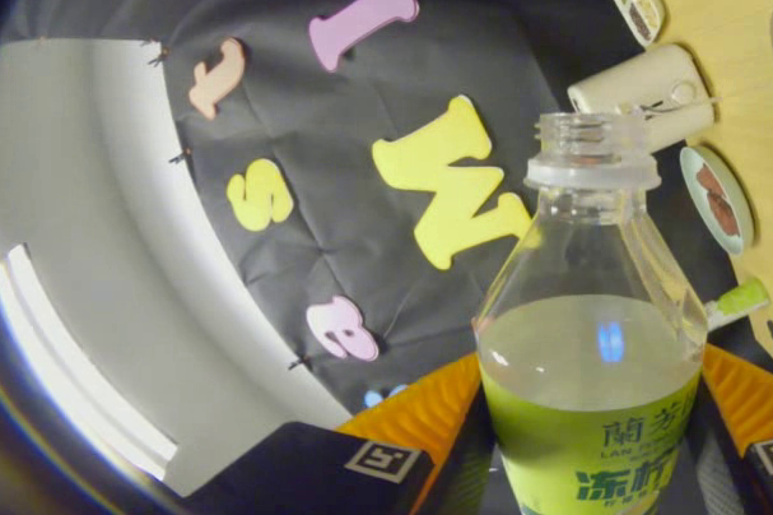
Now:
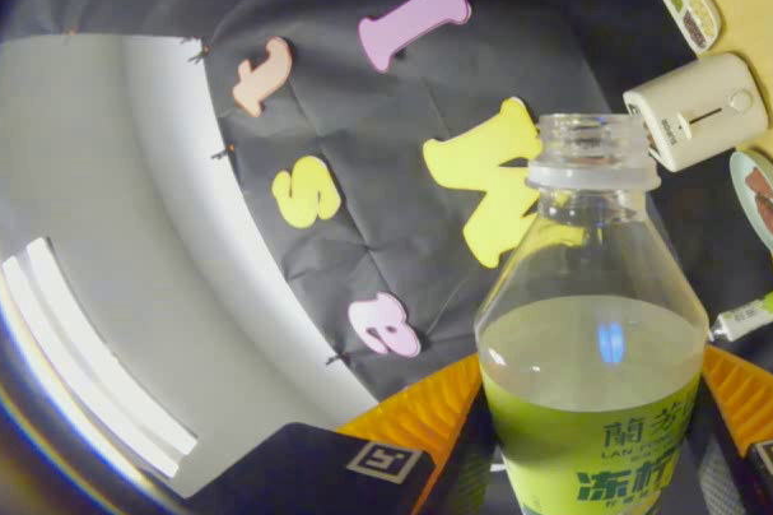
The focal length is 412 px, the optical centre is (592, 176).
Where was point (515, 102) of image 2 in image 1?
[462, 100]
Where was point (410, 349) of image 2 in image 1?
[369, 353]
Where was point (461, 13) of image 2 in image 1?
[409, 10]
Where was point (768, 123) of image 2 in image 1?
[714, 115]
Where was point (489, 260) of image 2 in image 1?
[441, 262]
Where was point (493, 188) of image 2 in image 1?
[442, 188]
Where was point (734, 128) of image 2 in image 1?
[679, 121]
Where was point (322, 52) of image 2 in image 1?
[274, 53]
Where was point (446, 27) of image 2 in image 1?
[394, 25]
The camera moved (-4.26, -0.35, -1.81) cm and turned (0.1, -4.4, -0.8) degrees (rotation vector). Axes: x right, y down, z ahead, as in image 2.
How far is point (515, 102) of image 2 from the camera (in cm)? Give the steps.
Same point in image 1: (462, 100)
Lens distortion: too large to triangulate
Estimated depth ≈ 80.7 cm
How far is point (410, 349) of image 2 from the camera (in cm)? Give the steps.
Same point in image 1: (369, 353)
Lens distortion: too large to triangulate
Estimated depth ≈ 94.2 cm
